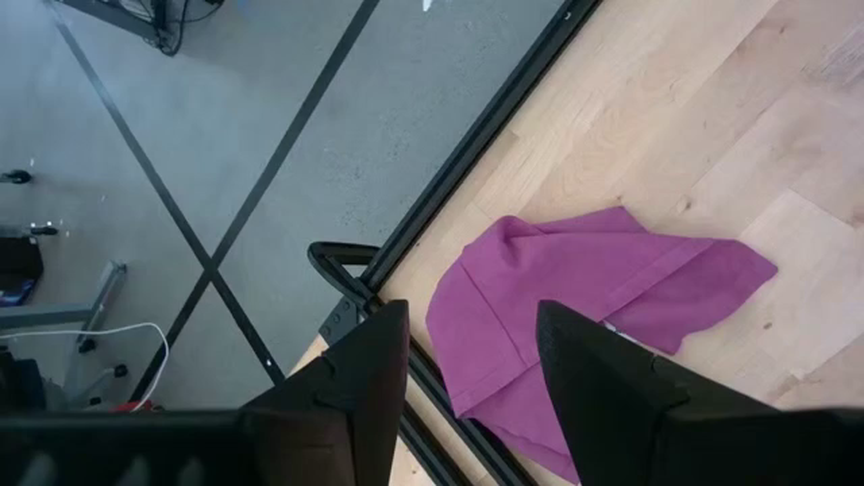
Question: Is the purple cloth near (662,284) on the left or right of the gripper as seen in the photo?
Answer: right

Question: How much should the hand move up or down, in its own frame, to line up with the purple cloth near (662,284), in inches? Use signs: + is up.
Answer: -3.2

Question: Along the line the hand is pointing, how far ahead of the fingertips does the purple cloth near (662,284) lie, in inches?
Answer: 7.9

